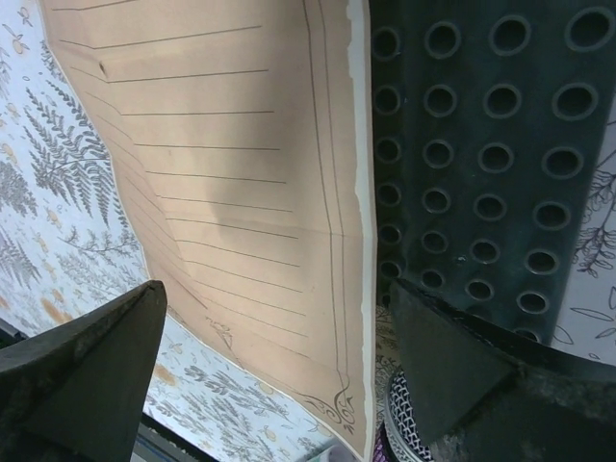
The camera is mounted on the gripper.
[request] Is the distance from the camera to the surface at (14, 126) smaller than the distance from the camera to the surface at (610, 207)? Answer yes or no.
[reply] No
[request] Is the distance from the camera to the surface at (322, 138) smaller than the distance from the camera to the surface at (220, 232)? Answer yes or no.
[reply] Yes
[request] Is the distance from the camera to the surface at (489, 216) smaller than the distance from the camera to the surface at (222, 390)? Answer yes or no.
[reply] Yes
